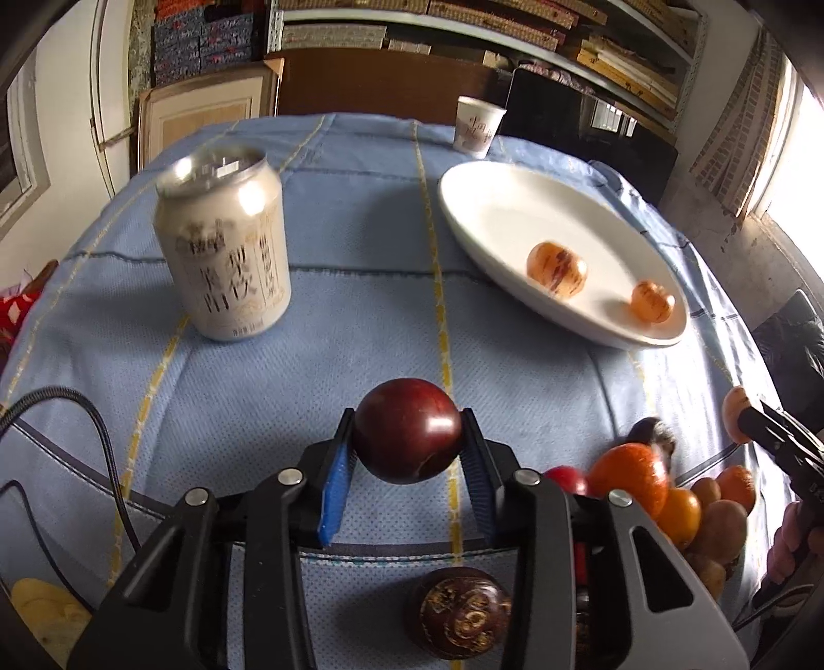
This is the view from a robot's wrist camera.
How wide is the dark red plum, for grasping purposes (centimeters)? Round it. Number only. 4
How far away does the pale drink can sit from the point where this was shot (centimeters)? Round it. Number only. 11
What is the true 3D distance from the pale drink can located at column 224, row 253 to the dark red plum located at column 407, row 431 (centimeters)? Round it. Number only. 10
